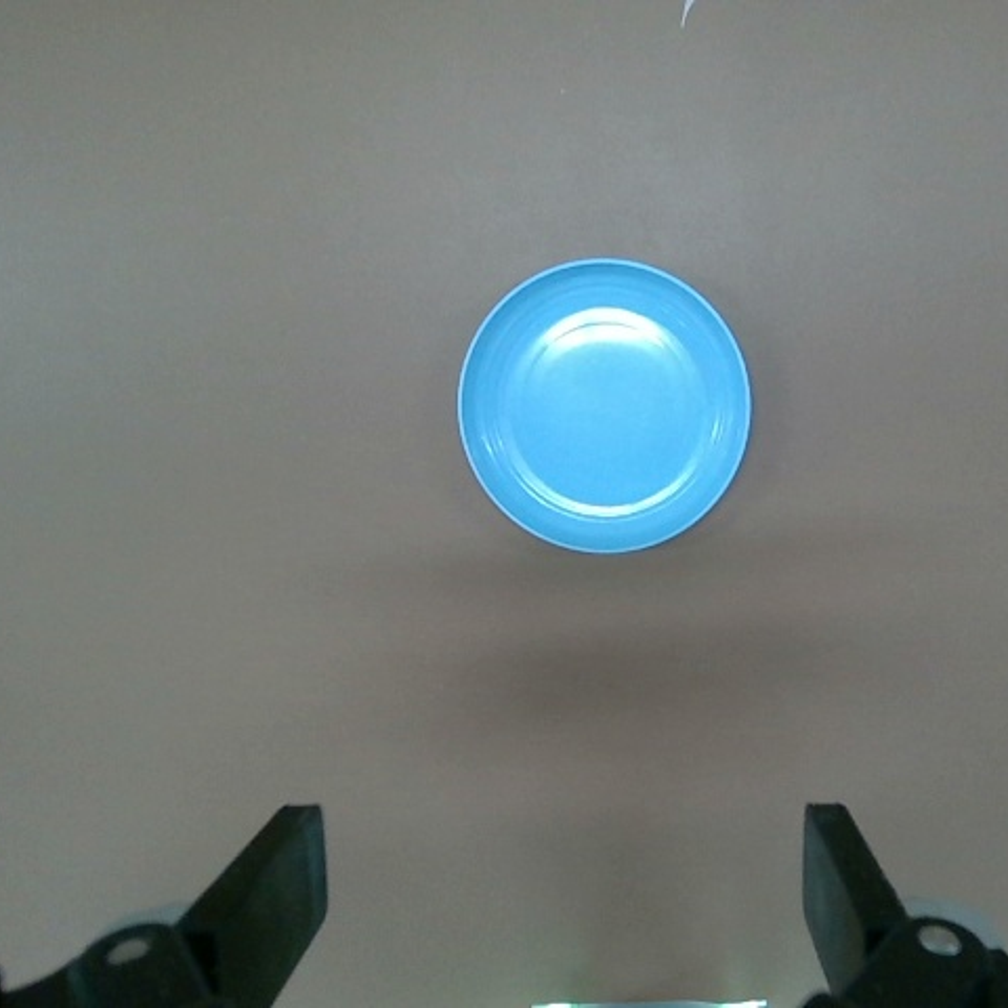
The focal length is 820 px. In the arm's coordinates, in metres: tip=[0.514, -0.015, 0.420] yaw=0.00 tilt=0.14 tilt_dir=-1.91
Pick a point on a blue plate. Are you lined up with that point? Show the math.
Blue plate: pixel (603, 393)
Spot straight below the gripper: (630, 471)
Error right in the picture ≈ -0.017 m
Error up in the picture ≈ 0.054 m
Picture right, in the arm's axes = (cos(yaw), sin(yaw)) = (cos(0.00), sin(0.00)) = (1.000, 0.000)
Picture up, in the arm's axes = (-sin(yaw), cos(yaw)) = (0.000, 1.000)
Move = error right × picture right + error up × picture up = -0.017 × (1.000, 0.000) + 0.054 × (0.000, 1.000) = (-0.017, 0.054) m
Target = tip + move = (0.514, -0.015) + (-0.017, 0.054) = (0.497, 0.039) m
Length of the move = √((-0.017)² + 0.054²) = 0.057 m
Lined up (within 0.02 m)? 0.057 ≥ 0.02, so no
